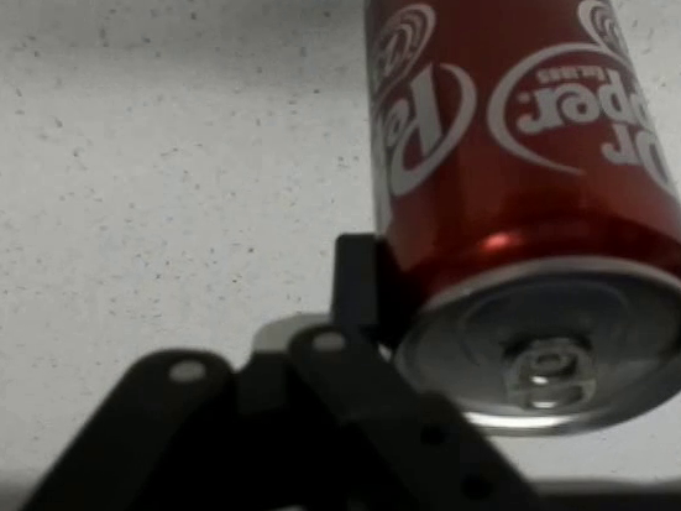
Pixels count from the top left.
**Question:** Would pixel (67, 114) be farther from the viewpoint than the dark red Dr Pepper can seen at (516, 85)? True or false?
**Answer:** True.

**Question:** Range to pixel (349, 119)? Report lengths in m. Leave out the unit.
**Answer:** 0.317

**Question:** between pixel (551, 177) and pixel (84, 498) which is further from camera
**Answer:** pixel (551, 177)

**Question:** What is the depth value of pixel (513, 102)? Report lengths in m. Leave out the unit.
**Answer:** 0.155

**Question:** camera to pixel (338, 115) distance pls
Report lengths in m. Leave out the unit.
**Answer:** 0.315

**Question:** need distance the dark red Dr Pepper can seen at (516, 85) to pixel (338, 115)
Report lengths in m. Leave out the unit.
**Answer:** 0.162

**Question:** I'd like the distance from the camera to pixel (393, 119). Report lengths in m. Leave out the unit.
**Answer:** 0.172

